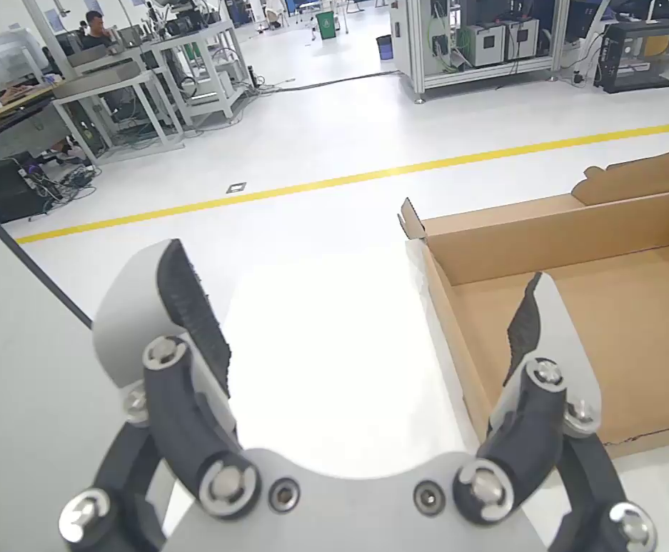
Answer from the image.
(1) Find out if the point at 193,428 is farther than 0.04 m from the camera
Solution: yes
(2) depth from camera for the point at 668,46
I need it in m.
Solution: That's 2.041 m.
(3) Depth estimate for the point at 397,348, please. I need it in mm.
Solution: It's roughly 356 mm from the lens.
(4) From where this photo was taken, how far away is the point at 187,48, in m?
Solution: 3.506 m.
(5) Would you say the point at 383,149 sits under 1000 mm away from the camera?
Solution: no
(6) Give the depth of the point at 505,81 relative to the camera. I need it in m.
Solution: The camera is 2.684 m from the point at 505,81.
